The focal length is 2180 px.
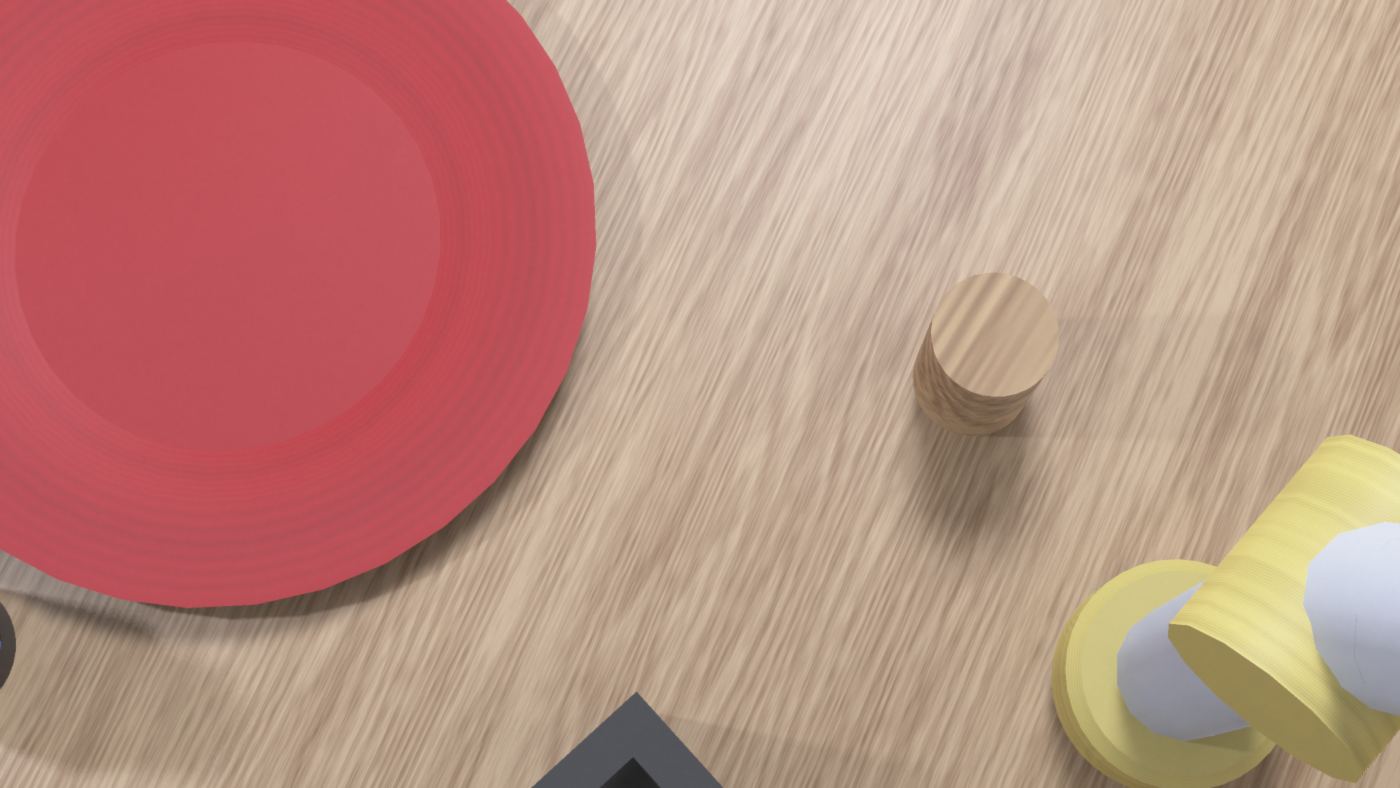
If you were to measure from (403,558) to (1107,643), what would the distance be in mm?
219

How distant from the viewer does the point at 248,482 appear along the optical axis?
2.243ft

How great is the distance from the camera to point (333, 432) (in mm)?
689

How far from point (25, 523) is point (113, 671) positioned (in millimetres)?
53

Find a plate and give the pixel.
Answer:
(274, 282)

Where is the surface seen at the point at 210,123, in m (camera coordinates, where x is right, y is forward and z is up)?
(-0.160, 0.713, 0.089)

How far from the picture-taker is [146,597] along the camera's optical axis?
0.670 meters

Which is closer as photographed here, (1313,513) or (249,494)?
(1313,513)

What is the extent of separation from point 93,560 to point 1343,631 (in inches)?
15.45

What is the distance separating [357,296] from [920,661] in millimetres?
214

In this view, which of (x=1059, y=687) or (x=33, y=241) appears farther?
(x=33, y=241)

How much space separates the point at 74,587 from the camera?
2.246ft

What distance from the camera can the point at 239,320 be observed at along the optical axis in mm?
699

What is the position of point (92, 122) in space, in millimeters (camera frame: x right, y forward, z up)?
(-199, 713, 89)

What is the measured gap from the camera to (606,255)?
0.707 metres

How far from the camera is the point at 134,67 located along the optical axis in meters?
0.717

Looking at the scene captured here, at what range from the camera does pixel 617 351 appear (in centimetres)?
70.0
